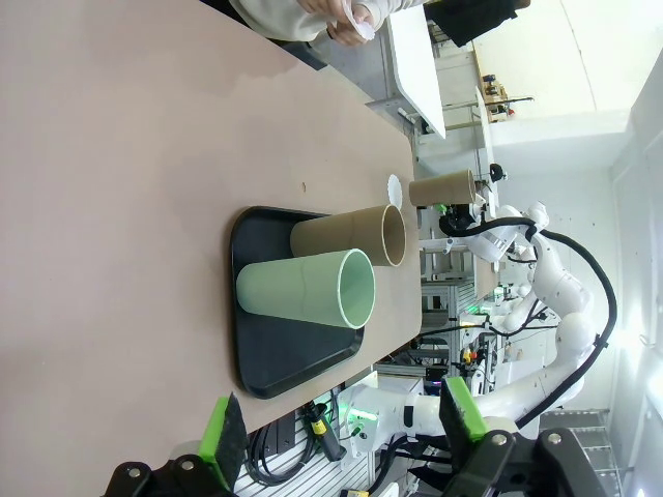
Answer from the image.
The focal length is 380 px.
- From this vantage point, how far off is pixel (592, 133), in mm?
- Approx. 3146 mm
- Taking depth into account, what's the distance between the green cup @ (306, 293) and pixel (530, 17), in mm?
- Approx. 5254 mm
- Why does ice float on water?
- Ice floats because it is less dense than liquid water.
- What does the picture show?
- A sideways view of a table with a green cup and a brown cup on a black tray, with a white robot arm holding another brown cup and a person's hands nearby.
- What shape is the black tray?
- Rectangular with rounded corners
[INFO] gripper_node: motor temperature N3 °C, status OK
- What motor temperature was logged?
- The logged motor temperature was N3 °C.
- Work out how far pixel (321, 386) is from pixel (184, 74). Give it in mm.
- Approx. 526 mm
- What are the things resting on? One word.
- Table
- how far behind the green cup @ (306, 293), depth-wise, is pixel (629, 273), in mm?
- Approx. 3185 mm
